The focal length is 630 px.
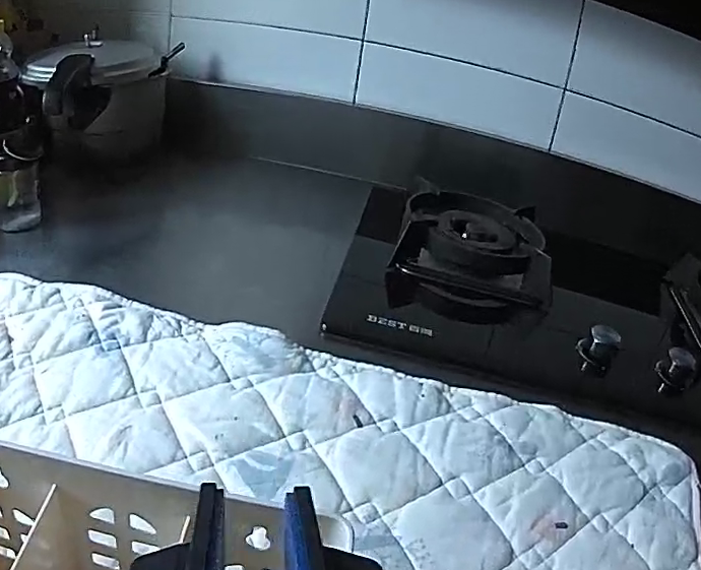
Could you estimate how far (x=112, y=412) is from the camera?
1.482ft

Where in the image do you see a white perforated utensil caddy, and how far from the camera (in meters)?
[46,552], 0.234 meters

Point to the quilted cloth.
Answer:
(351, 430)

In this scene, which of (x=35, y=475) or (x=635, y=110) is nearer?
(x=35, y=475)

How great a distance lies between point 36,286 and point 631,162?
2.951ft

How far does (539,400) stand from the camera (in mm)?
612

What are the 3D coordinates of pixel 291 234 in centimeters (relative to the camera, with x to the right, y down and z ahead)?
(-7.7, -6.7, 82.1)

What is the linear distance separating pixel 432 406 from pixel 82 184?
62.1 cm

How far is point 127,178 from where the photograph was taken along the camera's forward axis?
2.940ft

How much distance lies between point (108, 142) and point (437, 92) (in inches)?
20.33

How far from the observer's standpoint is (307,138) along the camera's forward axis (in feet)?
3.322

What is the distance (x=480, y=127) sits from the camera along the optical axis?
3.233 ft

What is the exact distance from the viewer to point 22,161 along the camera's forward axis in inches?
26.77

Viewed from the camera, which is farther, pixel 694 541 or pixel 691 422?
pixel 691 422

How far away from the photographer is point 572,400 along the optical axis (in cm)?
62.4

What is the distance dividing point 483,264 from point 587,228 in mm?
336

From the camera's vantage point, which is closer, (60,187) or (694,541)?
(694,541)

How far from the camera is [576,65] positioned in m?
0.907

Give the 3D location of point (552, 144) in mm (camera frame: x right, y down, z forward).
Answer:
(334, -231, 975)
